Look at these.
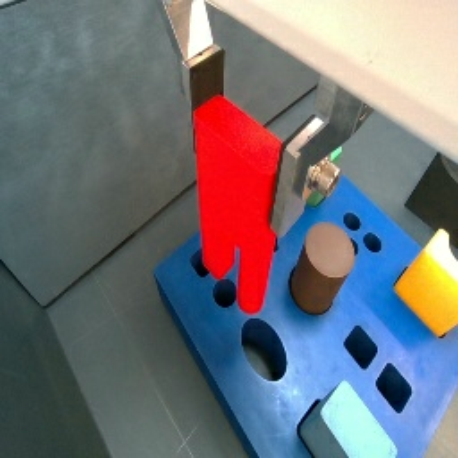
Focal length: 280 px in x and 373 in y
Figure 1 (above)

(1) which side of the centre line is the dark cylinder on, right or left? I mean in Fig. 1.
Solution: right
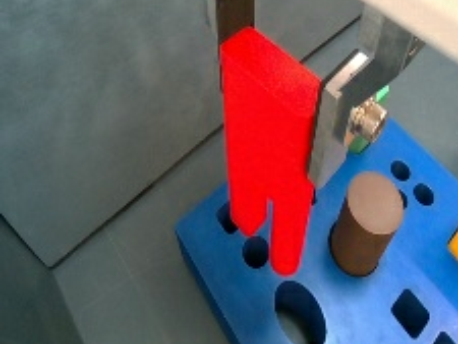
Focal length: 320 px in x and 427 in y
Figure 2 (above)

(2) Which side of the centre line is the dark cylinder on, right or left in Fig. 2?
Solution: right
